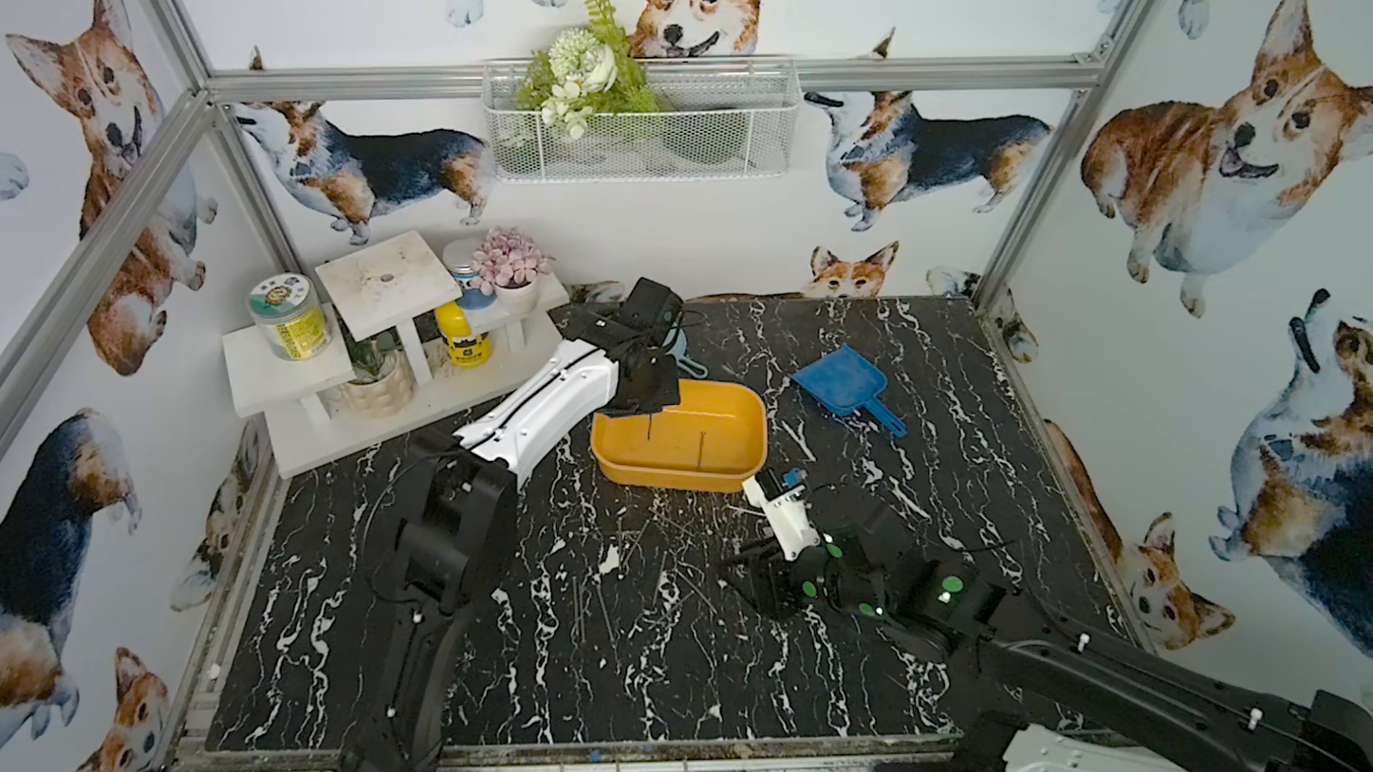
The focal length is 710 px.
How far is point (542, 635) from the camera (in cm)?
87.5
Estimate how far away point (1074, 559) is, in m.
0.942
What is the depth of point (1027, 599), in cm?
56.4
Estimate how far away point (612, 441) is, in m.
1.061
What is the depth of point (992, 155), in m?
1.068
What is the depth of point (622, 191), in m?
1.114
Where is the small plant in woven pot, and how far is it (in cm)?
(380, 387), 102.3 cm
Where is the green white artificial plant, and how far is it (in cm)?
(584, 71), 80.1 cm
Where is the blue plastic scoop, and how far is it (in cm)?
(844, 380), 113.4 cm
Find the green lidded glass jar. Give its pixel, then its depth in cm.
(297, 328), 91.5 cm
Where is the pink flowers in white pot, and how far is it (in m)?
(507, 266), 0.929 m
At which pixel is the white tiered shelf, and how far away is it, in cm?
(395, 354), 105.3 cm
